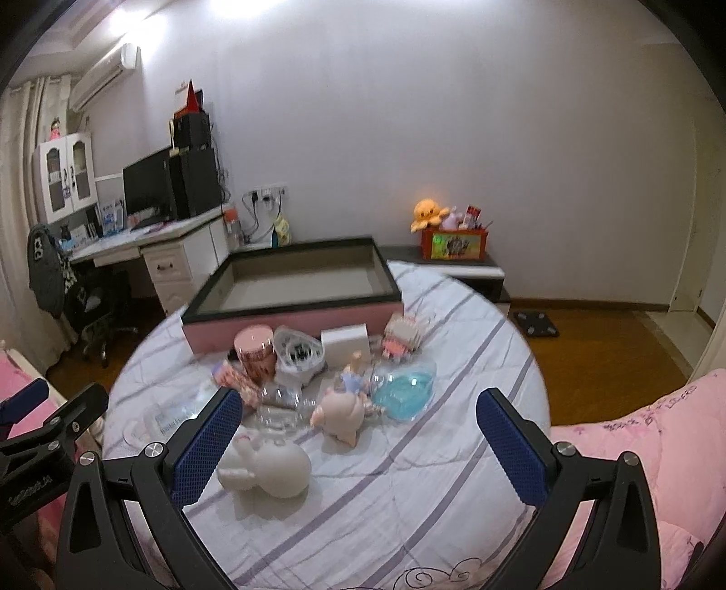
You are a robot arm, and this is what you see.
After mirroring the image left-to-right, which would appear higher, the orange plush seen at x=426, y=210 or the pink jar seen at x=254, y=351?
(A) the pink jar
(B) the orange plush
-> B
Is it correct to say that the orange plush seen at x=426, y=210 sits nearer to the camera than the pink jar seen at x=254, y=351?
(A) no
(B) yes
-> A
To help someone find the white toy seen at x=266, y=462, should I tell them to look left of the orange plush seen at x=426, y=210 in the image?
(A) no
(B) yes
-> B
If you spun the picture half a turn, which of the white toy seen at x=266, y=462 or the orange plush seen at x=426, y=210 would sit lower in the frame?
(A) the white toy
(B) the orange plush
-> B
Stretching a string straight from the camera to each, which of the pink jar seen at x=254, y=351 or the orange plush seen at x=426, y=210 needs more string?
(A) the pink jar
(B) the orange plush
-> B
A crop window starts centred on the image; to bring it closer to the pink jar seen at x=254, y=351, should it slide right or left?
(A) left
(B) right
-> A
